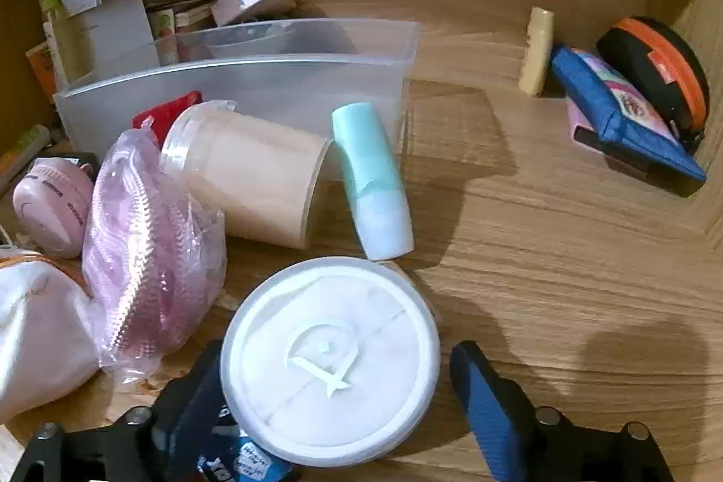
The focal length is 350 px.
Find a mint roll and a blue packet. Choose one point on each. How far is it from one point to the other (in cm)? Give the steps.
Mint roll: pixel (374, 183), depth ≈ 14.2 cm
Blue packet: pixel (251, 478), depth ≈ 9.2 cm
Offset across the image ≈ 11.1 cm
Depth offset = 14.2 - 9.2 = 5.0 cm
Total distance = sqrt(offset across the image^2 + depth offset^2) = sqrt(11.1^2 + 5.0^2) = 12.2 cm
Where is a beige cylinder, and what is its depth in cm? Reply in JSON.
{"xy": [251, 178], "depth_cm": 13.2}
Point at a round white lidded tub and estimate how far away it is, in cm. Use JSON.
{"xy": [332, 362], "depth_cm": 9.0}
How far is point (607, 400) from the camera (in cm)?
10.4
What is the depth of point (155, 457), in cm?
6.1
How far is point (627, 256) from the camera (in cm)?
15.4
